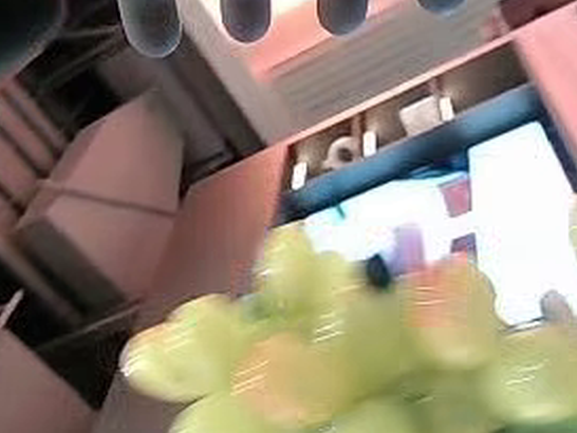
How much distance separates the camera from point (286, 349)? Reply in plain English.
Depth: 17.0 cm.

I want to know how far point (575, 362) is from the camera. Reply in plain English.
The depth is 15.0 cm.

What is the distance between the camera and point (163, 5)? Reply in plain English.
Approximately 17.2 cm.

